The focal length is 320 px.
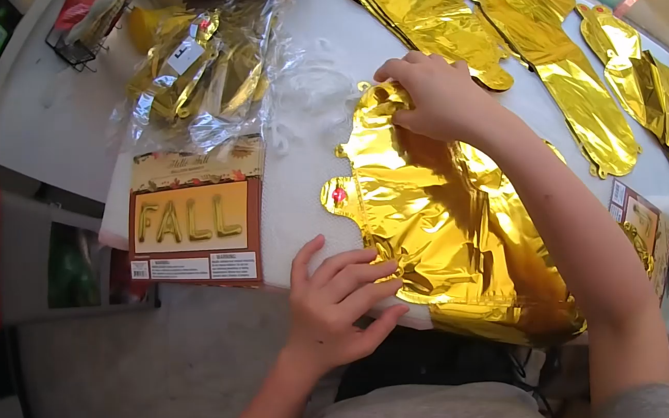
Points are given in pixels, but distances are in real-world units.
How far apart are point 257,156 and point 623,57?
593 millimetres

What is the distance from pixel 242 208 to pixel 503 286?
11.85 inches

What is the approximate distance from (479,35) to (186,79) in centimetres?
39.1

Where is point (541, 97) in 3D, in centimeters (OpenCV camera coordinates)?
(26.5, -15.4, 33.6)

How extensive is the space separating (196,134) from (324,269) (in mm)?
200

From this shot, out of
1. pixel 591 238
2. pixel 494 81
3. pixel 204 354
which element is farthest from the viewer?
pixel 204 354

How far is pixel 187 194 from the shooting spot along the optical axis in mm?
354

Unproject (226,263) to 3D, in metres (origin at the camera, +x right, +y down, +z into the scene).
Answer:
(-0.122, 0.058, 0.336)

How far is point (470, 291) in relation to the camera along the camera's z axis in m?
0.307

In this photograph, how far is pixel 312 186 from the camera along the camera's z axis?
34.4 cm

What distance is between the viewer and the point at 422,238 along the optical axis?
0.324 m

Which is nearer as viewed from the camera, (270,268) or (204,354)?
(270,268)

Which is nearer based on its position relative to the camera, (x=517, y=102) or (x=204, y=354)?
(x=517, y=102)

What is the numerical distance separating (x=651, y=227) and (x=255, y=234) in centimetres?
53.9

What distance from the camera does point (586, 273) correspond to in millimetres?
195

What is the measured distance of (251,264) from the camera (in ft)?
1.087

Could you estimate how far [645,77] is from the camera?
11.63 inches

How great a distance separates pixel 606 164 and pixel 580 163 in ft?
0.158

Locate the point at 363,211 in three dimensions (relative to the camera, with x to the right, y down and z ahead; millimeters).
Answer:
(30, 2, 334)

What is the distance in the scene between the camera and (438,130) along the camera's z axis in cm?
26.0

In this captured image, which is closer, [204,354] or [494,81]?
[494,81]

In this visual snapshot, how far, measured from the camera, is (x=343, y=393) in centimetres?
40.7

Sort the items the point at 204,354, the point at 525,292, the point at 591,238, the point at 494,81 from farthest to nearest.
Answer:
the point at 204,354
the point at 494,81
the point at 525,292
the point at 591,238
